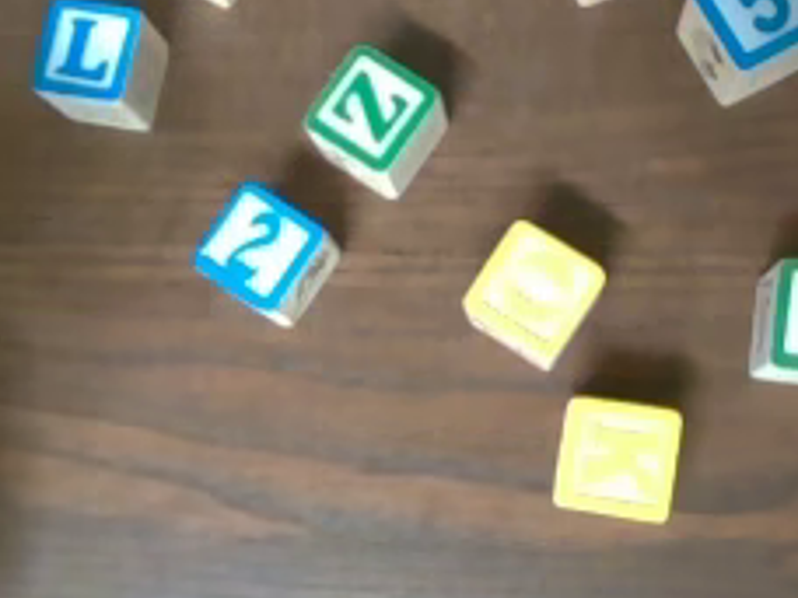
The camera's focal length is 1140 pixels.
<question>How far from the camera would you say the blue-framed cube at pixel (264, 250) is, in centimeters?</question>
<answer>approximately 32.9 cm</answer>
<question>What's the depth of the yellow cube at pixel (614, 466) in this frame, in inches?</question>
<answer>approximately 12.1 in</answer>
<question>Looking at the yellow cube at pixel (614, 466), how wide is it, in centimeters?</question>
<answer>approximately 3.0 cm</answer>
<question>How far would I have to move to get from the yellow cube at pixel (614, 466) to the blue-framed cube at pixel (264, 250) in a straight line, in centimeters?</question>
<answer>approximately 11.5 cm</answer>
